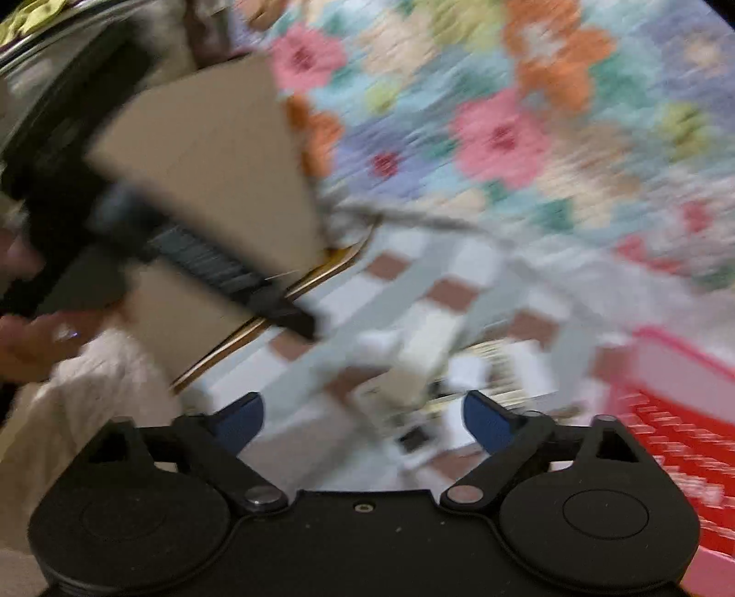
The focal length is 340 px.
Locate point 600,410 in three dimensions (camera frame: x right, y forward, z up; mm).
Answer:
(276, 317, -108)

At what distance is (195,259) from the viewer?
111mm

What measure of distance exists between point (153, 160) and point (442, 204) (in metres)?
0.420

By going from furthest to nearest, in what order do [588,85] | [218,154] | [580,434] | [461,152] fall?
1. [461,152]
2. [218,154]
3. [588,85]
4. [580,434]

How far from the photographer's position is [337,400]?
0.404 m

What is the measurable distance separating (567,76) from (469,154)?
209 mm

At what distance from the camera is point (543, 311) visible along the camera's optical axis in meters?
0.443

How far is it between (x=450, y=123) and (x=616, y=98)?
0.263 m

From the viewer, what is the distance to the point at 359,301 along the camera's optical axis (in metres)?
0.529

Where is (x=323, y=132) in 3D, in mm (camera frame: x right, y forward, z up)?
(-66, 499, 306)

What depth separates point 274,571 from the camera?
1.52 inches

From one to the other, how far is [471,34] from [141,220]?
509 mm

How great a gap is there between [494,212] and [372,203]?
0.671ft

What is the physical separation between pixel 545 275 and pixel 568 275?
0.037 metres

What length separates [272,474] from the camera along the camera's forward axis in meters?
0.342

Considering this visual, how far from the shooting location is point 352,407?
392 mm

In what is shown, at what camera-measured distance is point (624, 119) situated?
0.232 metres

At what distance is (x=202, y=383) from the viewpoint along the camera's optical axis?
1.501ft

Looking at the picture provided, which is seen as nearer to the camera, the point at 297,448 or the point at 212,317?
the point at 297,448

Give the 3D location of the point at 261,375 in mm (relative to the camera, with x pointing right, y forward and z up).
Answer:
(-140, 451, -80)

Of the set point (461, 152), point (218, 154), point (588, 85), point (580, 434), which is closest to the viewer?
point (580, 434)

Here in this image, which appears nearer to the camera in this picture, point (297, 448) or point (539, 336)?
point (297, 448)

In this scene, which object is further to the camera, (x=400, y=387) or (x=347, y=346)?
(x=347, y=346)
